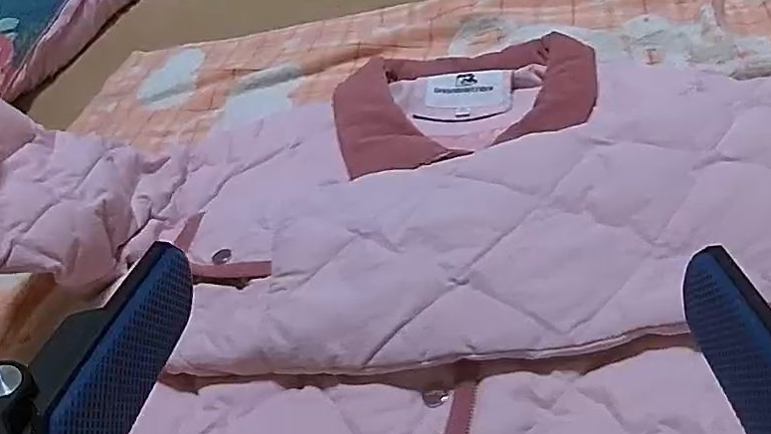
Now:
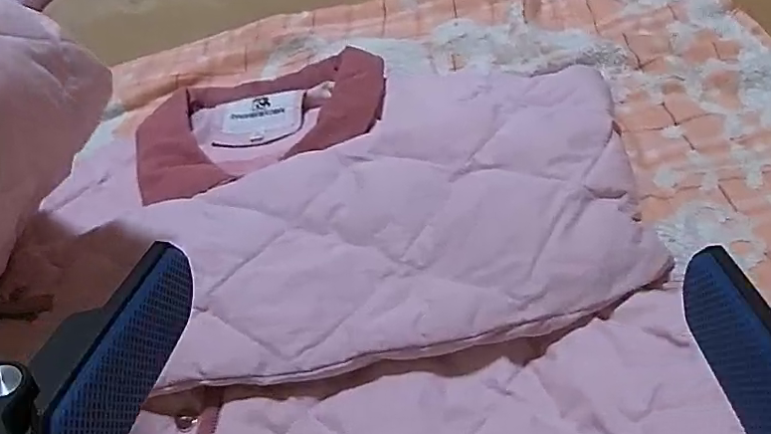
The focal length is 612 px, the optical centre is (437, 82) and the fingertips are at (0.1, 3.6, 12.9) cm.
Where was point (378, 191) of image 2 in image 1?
[627, 175]
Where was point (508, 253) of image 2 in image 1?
[762, 239]
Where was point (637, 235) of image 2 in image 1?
out of view
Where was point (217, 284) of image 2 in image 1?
[476, 256]
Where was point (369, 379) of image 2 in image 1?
[632, 353]
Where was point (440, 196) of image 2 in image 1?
[687, 183]
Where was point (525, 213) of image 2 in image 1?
out of view
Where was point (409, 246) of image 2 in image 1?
[663, 229]
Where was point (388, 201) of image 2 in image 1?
[641, 185]
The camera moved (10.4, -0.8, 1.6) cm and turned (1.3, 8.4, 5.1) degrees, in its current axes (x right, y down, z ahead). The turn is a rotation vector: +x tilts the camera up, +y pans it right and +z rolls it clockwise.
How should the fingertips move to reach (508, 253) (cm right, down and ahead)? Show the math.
In image 1: (762, 239)
Lens distortion: too large to triangulate
Estimated depth ≈ 30.3 cm
Right of the camera ≈ 3.6 cm
Down from the camera ≈ 8.7 cm
Offset = (right, down, depth) - fingertips = (3.6, 8.7, 30.3) - (0.1, 3.6, 12.9) = (3.5, 5.1, 17.4) cm
Between the fingers? no
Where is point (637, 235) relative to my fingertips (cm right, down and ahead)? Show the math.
In image 1: out of view, so can't triangulate
Estimated depth ≈ 30.6 cm
Right of the camera ≈ 10.6 cm
Down from the camera ≈ 8.1 cm
Offset = (right, down, depth) - fingertips = (10.6, 8.1, 30.6) - (0.1, 3.6, 12.9) = (10.5, 4.5, 17.7) cm
Between the fingers? no
